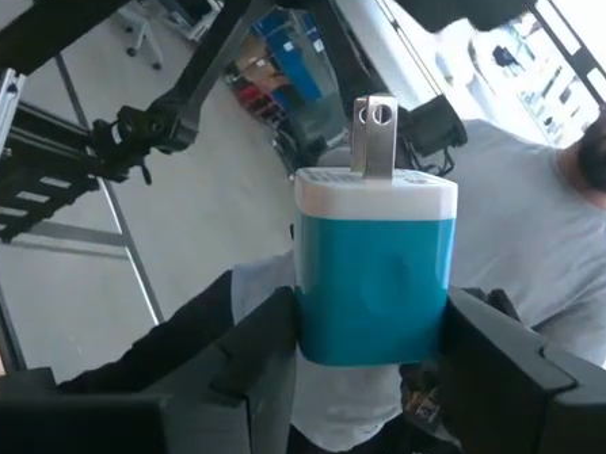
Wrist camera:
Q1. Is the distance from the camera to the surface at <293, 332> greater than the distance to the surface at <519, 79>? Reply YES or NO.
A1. NO

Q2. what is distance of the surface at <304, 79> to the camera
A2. 5.15 metres

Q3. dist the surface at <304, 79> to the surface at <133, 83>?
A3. 2.43 metres

